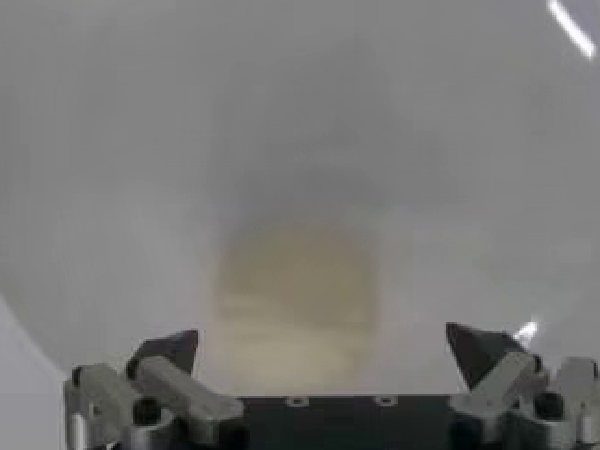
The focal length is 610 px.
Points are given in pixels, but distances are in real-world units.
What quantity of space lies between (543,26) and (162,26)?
0.184 m

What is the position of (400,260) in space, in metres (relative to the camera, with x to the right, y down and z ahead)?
(0.052, 0.018, 0.318)

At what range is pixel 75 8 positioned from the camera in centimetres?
25.4

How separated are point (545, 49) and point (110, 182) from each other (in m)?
0.220

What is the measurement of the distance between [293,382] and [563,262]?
0.513 ft

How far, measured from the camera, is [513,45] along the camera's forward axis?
30.1 centimetres

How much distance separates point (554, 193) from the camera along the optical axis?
31.9cm

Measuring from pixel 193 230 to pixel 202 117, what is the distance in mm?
53

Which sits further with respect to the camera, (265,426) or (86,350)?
(86,350)

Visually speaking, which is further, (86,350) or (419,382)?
(419,382)

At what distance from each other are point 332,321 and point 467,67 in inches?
5.72

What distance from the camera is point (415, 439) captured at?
0.151 meters

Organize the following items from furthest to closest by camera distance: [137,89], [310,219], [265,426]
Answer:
[310,219]
[137,89]
[265,426]

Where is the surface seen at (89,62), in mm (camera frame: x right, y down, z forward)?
(-91, -71, 261)

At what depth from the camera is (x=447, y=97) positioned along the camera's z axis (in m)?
0.305

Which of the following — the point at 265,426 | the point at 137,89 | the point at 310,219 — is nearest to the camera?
the point at 265,426

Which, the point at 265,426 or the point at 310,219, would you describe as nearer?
the point at 265,426

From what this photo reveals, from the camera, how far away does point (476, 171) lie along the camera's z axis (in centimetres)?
31.5

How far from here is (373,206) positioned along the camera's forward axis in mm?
309

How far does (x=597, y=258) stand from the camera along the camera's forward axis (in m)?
0.348

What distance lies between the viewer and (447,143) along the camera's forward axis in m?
0.310

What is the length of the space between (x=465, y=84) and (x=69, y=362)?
0.762 feet

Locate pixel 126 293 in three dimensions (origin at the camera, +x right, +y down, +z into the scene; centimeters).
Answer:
(-8.1, 3.2, 28.7)
